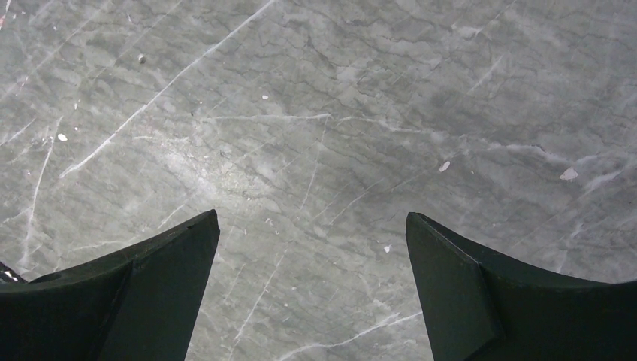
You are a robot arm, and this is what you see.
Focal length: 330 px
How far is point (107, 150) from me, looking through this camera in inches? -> About 9.9 in
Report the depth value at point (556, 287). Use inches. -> About 2.2 in
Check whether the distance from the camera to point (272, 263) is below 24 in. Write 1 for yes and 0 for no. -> 1
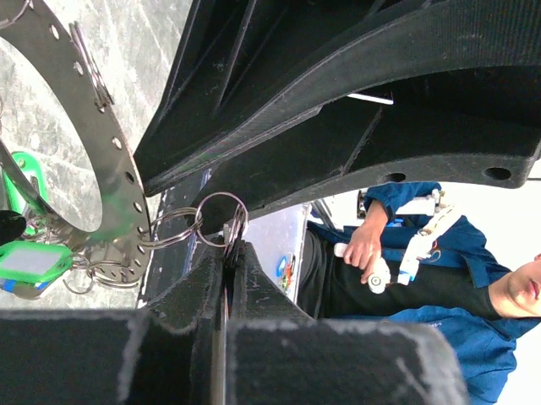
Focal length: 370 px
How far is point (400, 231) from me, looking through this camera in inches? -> About 42.6 in
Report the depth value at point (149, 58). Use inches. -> About 12.1 in
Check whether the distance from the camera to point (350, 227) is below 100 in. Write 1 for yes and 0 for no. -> 1
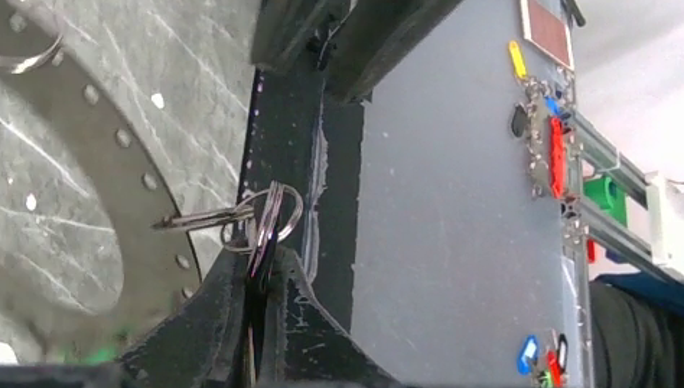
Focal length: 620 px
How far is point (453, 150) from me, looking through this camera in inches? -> About 25.4 in
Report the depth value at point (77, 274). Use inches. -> About 13.0 in
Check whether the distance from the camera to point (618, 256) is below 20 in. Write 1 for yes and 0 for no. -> 0
